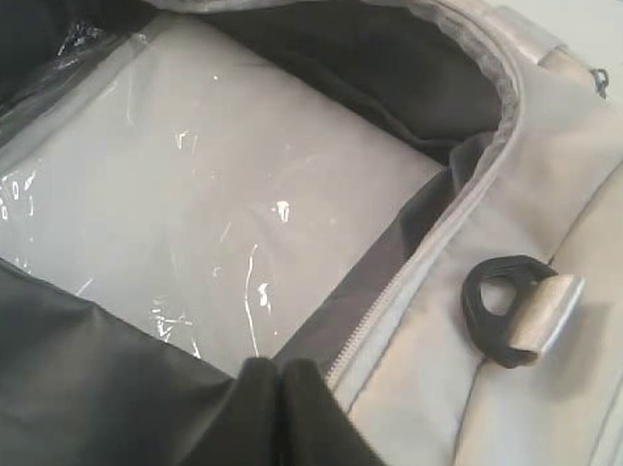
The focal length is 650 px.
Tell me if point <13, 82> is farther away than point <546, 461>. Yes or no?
Yes
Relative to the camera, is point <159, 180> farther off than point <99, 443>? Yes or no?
Yes
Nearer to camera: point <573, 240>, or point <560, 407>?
Point <560, 407>
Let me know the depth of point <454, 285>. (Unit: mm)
About 229 mm
